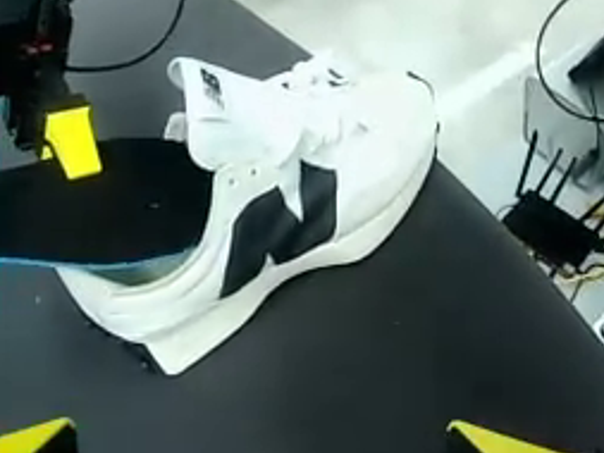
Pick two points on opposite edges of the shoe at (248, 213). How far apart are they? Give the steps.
Real size: about 24.0 cm
Endpoints: (164, 369), (329, 65)
Size in pixels = sqrt((329 - 164)^2 + (369 - 65)^2) = 346 px
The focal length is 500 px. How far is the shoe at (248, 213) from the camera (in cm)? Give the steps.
Depth = focal length * real size / size in pixels = 500 * 24.0 / 346 = 34.7 cm
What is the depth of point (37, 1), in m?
0.258
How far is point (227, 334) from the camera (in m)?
0.349
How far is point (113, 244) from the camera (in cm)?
25.7
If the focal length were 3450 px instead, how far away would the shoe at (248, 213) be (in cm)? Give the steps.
Depth = focal length * real size / size in pixels = 3450 * 24.0 / 346 = 239.3 cm
